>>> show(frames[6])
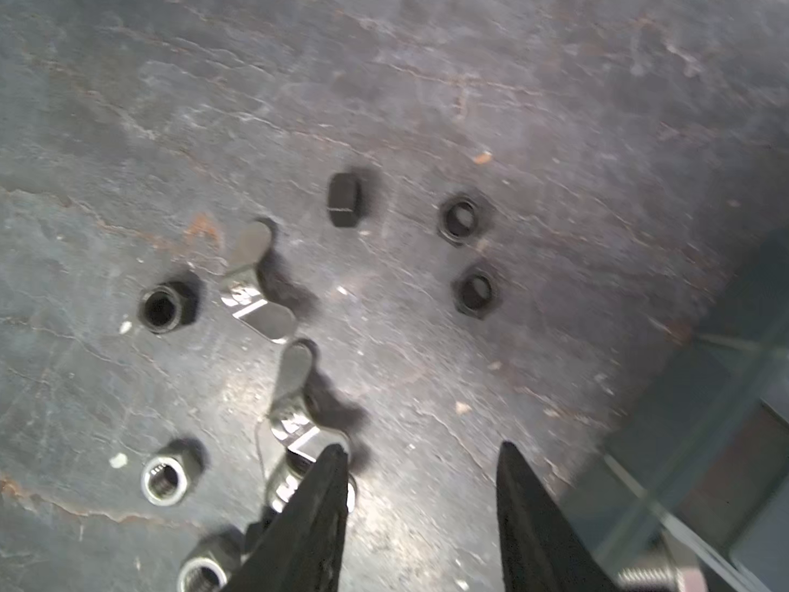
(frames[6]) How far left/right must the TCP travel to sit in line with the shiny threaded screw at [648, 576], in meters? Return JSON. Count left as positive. {"left_m": -0.093}
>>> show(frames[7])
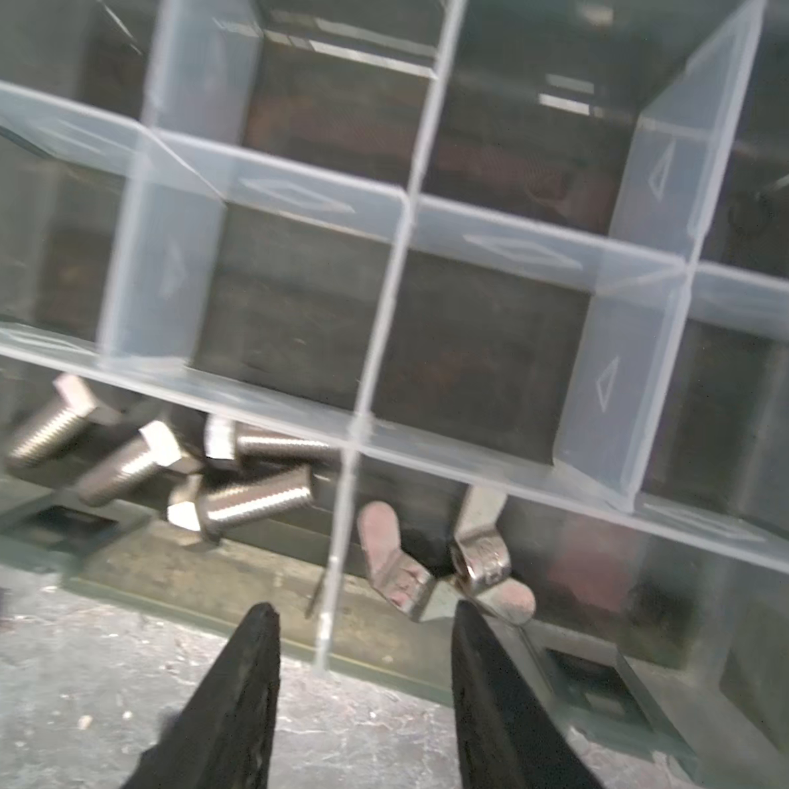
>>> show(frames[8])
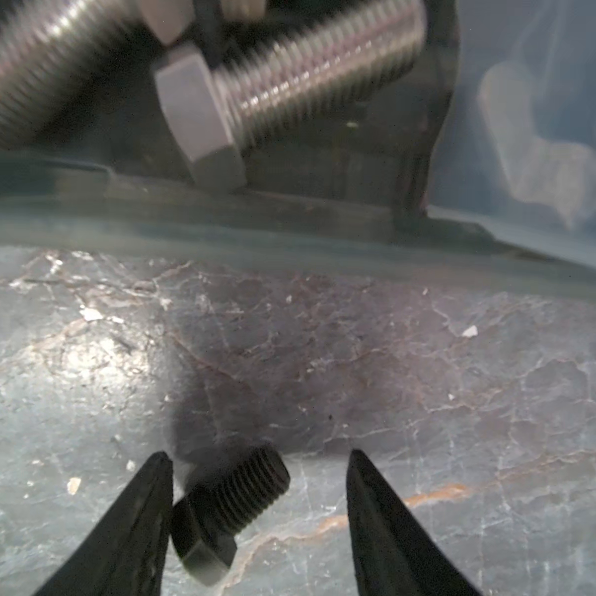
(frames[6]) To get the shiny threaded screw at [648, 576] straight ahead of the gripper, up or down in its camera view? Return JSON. {"estimate": "down"}
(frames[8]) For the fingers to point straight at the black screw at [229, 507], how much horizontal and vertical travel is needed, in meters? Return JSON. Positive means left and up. {"left_m": 0.008, "up_m": -0.011}
